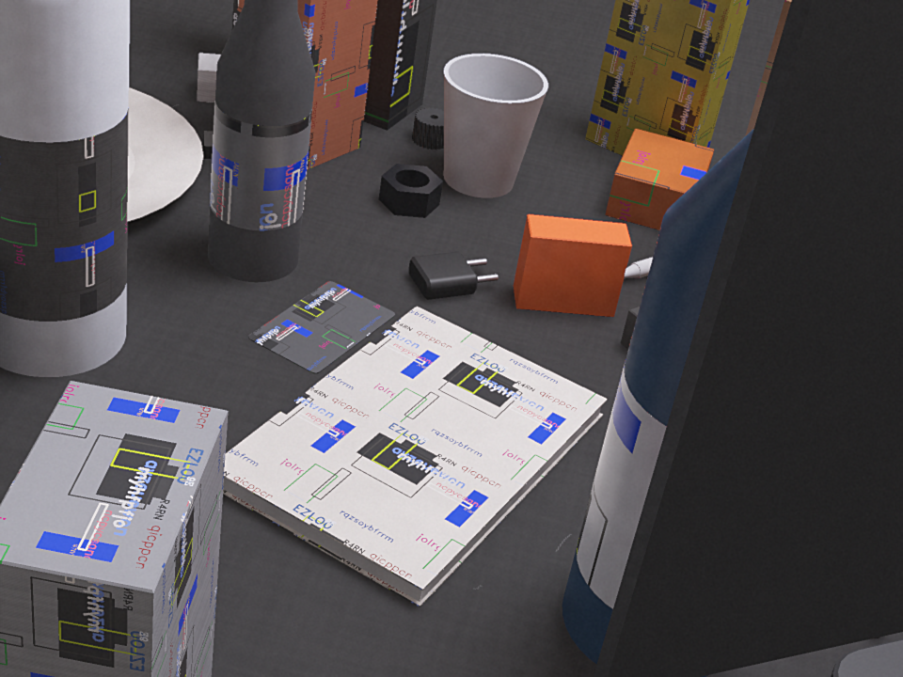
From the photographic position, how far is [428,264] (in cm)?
96.9

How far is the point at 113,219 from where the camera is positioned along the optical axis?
81.4 cm

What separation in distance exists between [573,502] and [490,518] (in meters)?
0.062

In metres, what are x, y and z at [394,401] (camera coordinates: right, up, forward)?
(-0.033, -0.037, 0.853)

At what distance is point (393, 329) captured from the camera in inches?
35.83

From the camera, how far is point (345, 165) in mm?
1090

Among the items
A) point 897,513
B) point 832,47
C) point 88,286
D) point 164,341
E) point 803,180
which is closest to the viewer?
point 832,47

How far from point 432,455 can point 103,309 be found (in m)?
0.207

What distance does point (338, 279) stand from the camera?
0.969m

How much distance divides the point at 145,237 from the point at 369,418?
0.239 metres

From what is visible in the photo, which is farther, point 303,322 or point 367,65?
point 367,65

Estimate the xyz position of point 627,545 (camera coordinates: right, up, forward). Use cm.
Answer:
(8.2, -9.7, 68.3)

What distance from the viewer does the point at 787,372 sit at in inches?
17.97

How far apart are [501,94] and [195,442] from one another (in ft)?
1.938

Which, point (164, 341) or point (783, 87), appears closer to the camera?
point (783, 87)

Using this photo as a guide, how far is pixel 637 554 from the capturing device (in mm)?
491

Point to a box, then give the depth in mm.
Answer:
[571, 265], 951 mm

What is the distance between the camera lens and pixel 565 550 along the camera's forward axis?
79.2 cm
